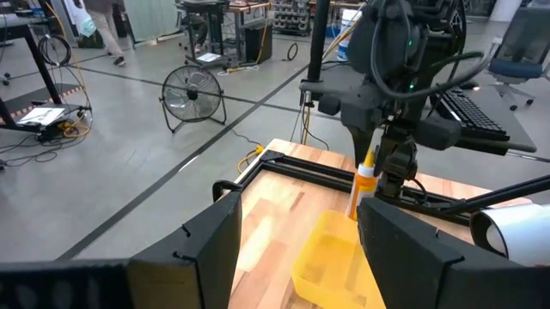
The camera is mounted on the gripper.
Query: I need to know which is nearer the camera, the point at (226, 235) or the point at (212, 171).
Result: It looks like the point at (226, 235) is nearer.
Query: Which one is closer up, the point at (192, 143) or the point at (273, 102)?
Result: The point at (192, 143), I think.
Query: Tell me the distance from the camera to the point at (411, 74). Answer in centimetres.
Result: 32 cm.
